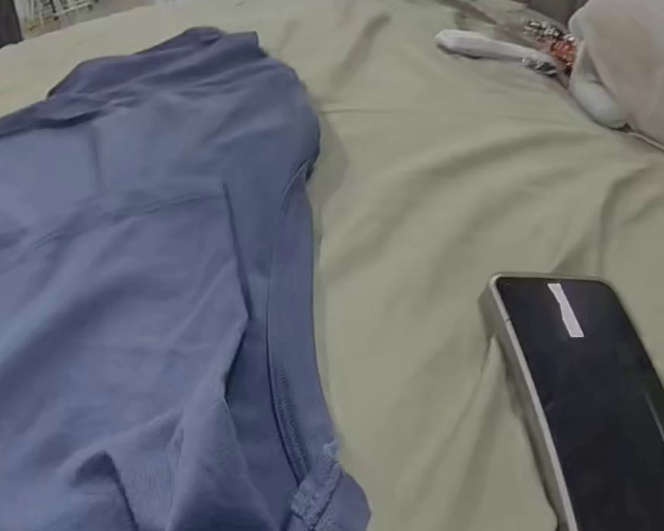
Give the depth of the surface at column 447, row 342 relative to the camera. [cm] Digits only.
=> 16.9
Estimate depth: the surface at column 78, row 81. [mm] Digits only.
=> 364
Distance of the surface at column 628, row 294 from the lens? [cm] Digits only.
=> 20.0
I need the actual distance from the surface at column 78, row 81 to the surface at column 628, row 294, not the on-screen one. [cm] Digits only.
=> 45.8
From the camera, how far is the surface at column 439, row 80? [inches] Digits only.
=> 15.3
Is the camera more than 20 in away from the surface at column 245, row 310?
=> No
